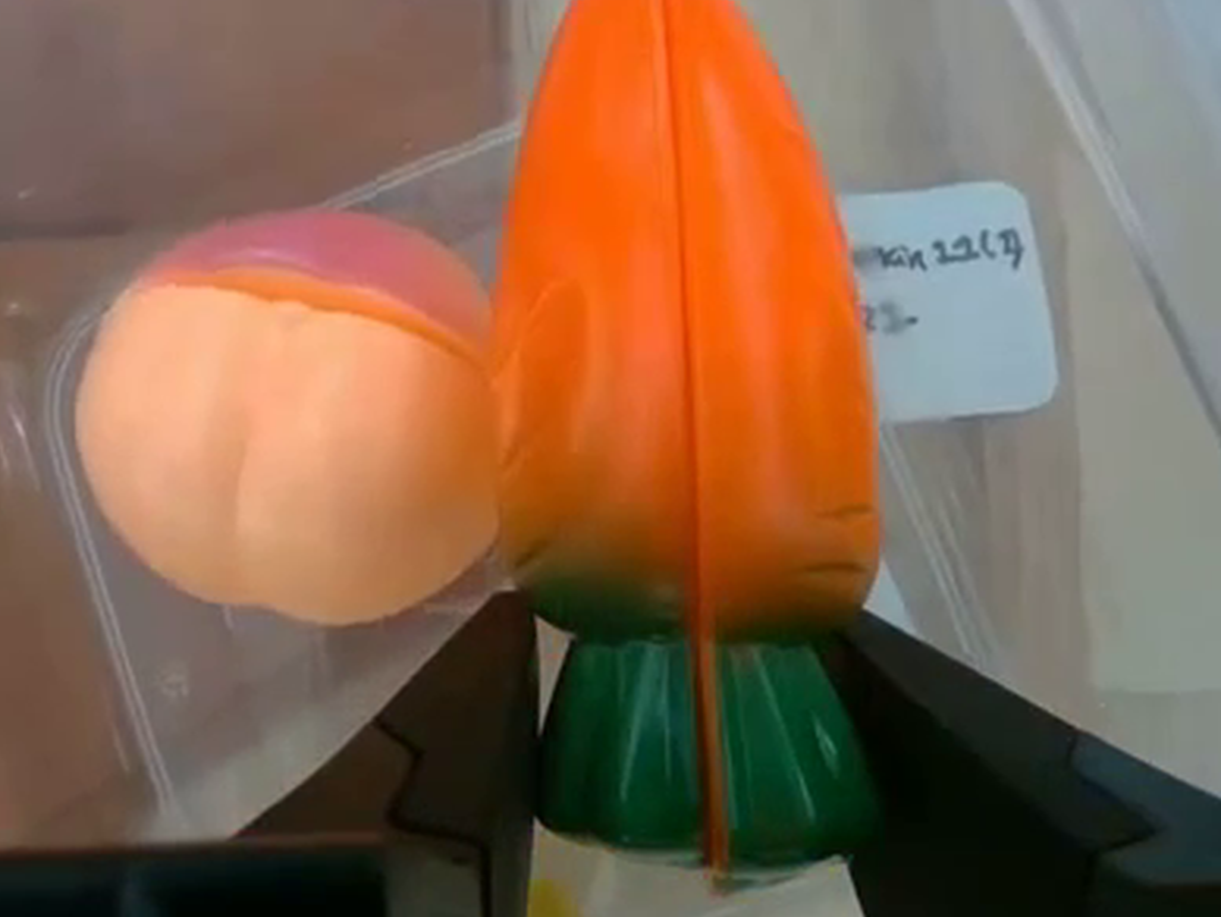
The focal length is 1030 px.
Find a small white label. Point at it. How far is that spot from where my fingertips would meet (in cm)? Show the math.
Where the fingertips would meet: at (667, 648), depth ≈ 10.9 cm
Small white label: at (946, 303), depth ≈ 15.2 cm
Ahead = object depth - fingertip depth = 15.2 - 10.9 = 4.3 cm
Right of the fingertips ≈ 4.6 cm
Down from the fingertips ≈ -4.4 cm
Total distance = √(ahead² + right² + down²) = √(4.3² + 4.6² + (-4.4)²) = 7.7 cm
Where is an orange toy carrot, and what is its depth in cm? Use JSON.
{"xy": [688, 463], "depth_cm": 8.4}
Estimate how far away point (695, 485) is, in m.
0.084
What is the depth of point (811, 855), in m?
0.081
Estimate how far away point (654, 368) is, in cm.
8.4
